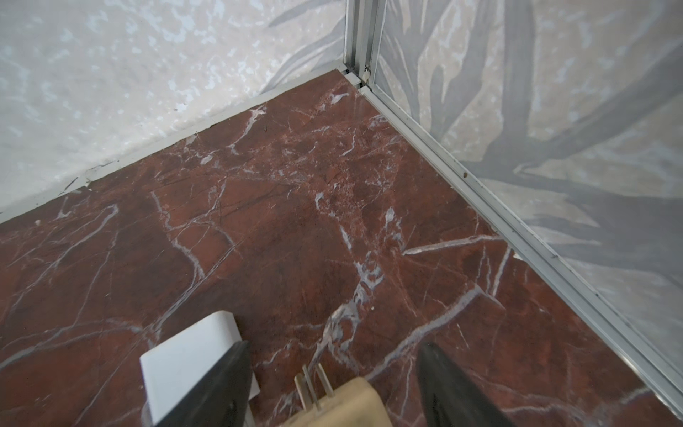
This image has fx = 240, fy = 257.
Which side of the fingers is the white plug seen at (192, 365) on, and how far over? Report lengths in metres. Just about 0.081 m to the left.
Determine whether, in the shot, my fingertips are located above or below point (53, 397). In the shot, the fingertips are above point (53, 397).
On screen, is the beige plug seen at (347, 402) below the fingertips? Yes.
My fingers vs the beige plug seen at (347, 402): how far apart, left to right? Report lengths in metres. 0.006 m to the right or so.
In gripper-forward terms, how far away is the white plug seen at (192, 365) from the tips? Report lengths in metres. Estimated 0.023 m.
